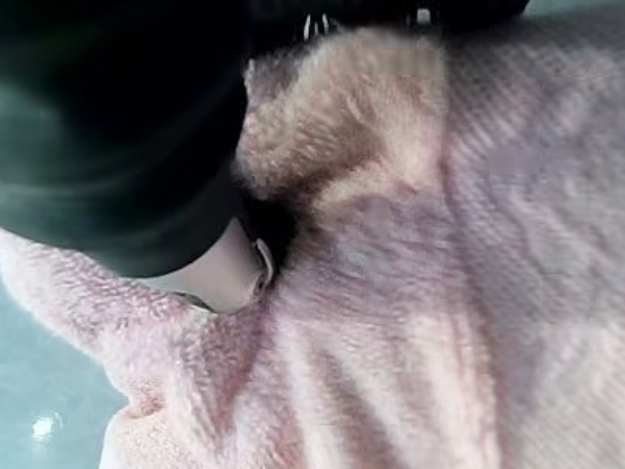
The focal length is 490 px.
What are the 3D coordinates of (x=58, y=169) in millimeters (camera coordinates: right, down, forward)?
(-29, -7, 57)

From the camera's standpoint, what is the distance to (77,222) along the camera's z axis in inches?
2.63

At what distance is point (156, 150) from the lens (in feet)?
0.206

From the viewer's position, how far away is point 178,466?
4.43 inches

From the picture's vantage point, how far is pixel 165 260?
0.091 metres

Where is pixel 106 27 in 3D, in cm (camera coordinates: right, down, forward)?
(-2.1, -2.1, 5.3)

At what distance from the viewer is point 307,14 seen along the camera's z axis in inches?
4.31

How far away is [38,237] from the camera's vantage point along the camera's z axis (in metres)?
0.072

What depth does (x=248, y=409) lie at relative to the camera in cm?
9.8

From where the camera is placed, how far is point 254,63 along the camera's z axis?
9.0 cm

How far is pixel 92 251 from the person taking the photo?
0.078 metres
